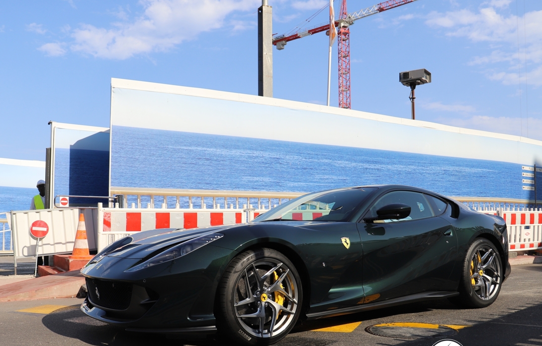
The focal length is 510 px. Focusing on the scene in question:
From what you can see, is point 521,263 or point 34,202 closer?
point 521,263

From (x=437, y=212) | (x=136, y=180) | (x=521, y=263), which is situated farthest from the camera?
(x=136, y=180)

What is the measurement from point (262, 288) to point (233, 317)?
29 cm

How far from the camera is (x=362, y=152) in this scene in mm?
21665

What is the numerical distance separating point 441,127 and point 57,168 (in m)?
17.3

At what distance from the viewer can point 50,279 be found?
6.71 m

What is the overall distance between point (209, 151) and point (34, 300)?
12.1 metres

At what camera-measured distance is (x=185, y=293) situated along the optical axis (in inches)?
126

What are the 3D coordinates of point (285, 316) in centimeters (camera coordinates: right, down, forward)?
(10, 99, 354)

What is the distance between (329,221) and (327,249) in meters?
0.39

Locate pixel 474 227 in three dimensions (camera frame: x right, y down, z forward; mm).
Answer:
(1949, 520, 4949)

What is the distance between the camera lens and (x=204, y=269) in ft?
10.6

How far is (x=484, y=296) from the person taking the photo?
4.93 metres

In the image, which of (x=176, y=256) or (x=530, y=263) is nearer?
(x=176, y=256)

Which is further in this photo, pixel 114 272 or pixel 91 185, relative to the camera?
pixel 91 185

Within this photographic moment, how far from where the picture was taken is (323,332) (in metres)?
3.86

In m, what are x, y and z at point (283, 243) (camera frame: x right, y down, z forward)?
(0.08, 0.49, 3.57)

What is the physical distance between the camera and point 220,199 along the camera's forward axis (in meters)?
17.8

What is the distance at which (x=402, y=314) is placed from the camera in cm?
461

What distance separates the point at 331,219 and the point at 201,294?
1354 millimetres

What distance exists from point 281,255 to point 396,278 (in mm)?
1112

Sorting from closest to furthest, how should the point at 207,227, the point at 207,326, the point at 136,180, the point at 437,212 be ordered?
the point at 207,326 < the point at 207,227 < the point at 437,212 < the point at 136,180

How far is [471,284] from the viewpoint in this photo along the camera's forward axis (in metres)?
4.75
